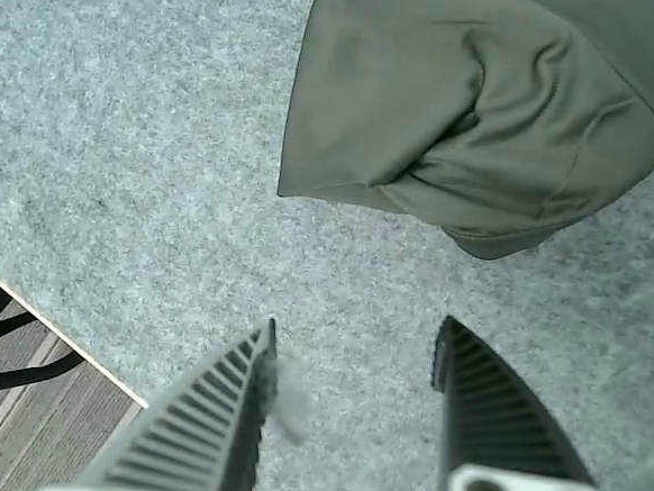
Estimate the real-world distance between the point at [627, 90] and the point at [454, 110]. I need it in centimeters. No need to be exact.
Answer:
roughly 7 centimeters
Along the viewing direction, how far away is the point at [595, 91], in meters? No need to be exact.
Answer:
roughly 0.22 meters
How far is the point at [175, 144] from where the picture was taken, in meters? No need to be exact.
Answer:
roughly 0.28 meters
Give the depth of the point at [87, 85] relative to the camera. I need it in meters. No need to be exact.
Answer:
roughly 0.29 meters
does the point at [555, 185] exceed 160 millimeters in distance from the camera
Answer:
yes
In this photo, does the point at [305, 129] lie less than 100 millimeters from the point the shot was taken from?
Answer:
no
